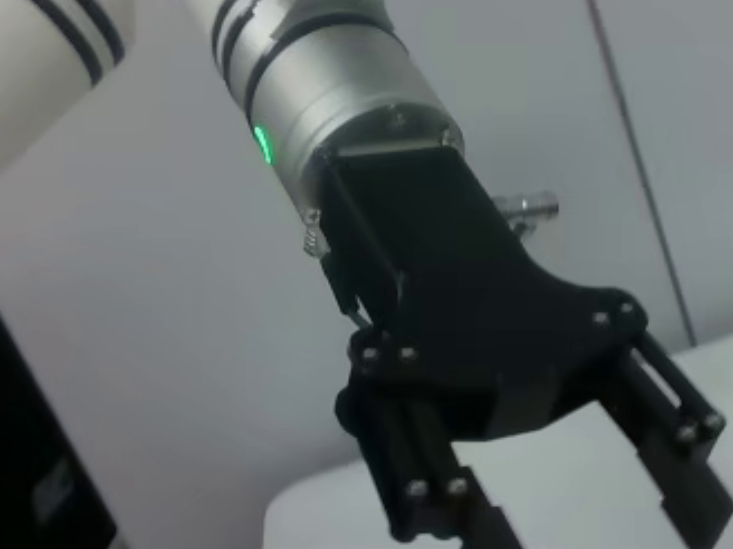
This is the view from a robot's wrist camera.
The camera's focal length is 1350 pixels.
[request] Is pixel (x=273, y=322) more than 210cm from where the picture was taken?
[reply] no
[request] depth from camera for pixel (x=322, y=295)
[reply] 84.3cm
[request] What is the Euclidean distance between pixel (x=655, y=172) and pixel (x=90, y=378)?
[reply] 37.5cm
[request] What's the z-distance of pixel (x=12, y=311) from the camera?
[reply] 85.0cm
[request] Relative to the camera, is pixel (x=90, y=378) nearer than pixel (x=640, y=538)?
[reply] no
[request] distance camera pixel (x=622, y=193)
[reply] 81.3cm
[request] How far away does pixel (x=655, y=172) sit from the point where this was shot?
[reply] 80.8cm
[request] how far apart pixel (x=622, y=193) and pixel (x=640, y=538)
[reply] 23.1cm
